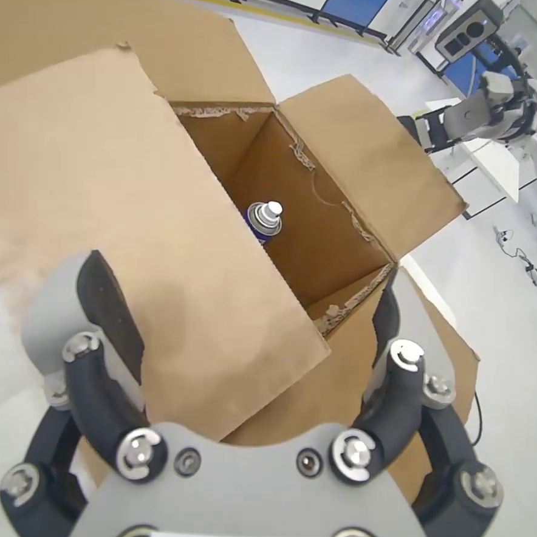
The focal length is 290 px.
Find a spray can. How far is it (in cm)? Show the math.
Location: (262, 217)
Endpoints: (256, 202), (276, 233)
Size in pixels = √((276 − 256)² + (233 − 202)²) = 37 px
True size ≈ 4.1 cm
Distance = focal length × true size / size in pixels = 290 × 4.1 / 37 = 32.1 cm
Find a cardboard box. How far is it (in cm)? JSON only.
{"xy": [362, 197], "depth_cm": 32.3}
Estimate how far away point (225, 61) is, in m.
0.31
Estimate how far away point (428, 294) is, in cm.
60.4
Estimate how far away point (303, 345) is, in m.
0.16
